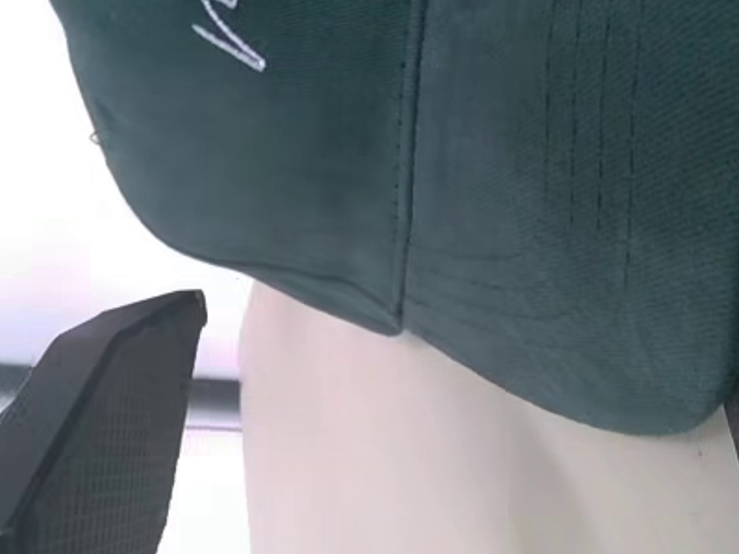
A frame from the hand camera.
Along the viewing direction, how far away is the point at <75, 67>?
about 184 mm
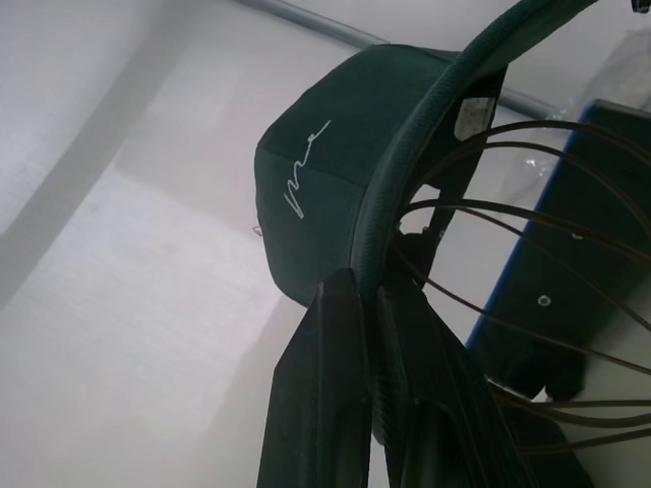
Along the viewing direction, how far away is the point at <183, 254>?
about 757 mm
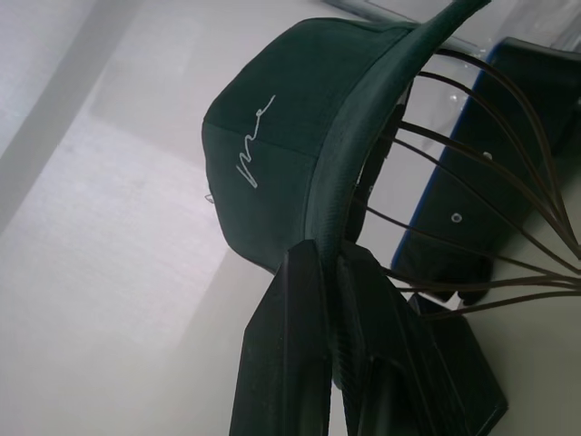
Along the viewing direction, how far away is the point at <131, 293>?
about 731 mm
